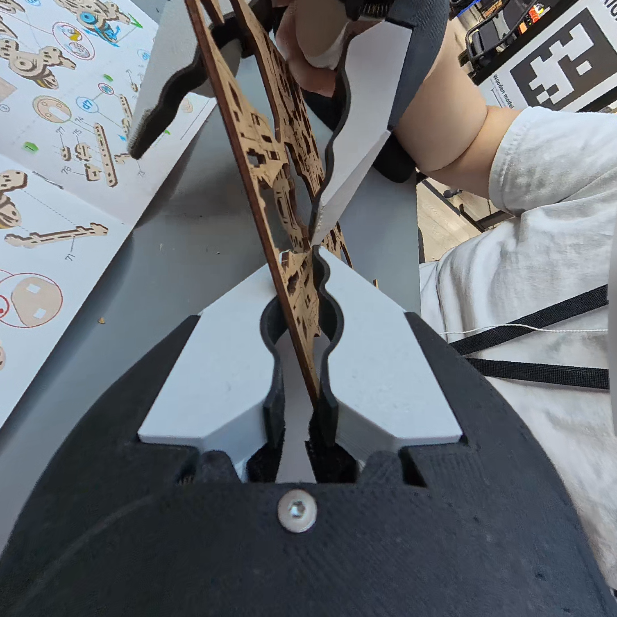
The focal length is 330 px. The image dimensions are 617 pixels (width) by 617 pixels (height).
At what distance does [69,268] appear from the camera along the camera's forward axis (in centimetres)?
14.2

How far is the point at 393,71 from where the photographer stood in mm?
132

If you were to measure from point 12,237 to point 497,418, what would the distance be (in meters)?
0.18

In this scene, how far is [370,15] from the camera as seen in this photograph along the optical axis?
0.443ft

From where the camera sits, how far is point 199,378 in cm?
7.8

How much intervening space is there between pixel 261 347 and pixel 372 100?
11.8cm

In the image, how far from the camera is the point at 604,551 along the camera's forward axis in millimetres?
252

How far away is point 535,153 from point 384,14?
0.28 m

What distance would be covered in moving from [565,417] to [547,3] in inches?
239.95

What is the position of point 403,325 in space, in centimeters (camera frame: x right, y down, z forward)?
(2.6, 0.4, 9.2)

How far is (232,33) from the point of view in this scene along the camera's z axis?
13.5 centimetres

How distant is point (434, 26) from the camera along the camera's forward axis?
12.9cm

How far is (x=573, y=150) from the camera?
31.7 cm

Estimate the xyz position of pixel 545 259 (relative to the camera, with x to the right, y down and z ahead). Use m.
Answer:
(0.228, -0.049, 0.315)

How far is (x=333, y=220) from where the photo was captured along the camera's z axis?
0.15 metres

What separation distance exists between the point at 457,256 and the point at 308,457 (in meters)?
0.30

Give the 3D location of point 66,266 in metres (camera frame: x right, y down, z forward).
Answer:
(-0.105, -0.019, 0.141)
